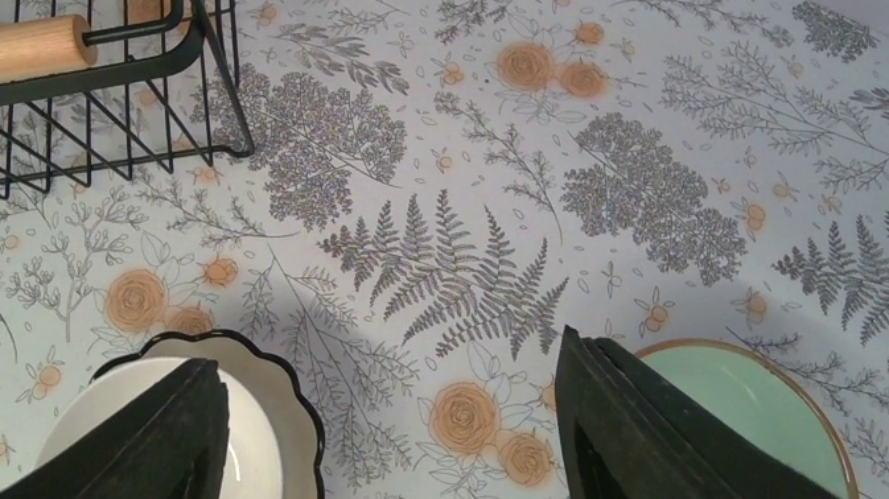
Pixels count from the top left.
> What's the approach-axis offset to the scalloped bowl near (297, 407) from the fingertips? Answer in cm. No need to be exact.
14 cm
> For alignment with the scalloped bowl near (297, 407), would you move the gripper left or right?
left
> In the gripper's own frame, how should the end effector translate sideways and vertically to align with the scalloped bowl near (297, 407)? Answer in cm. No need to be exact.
5 cm left; 16 cm down
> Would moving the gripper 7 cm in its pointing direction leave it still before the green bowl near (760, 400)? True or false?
true
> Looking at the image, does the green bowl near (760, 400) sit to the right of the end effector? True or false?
true
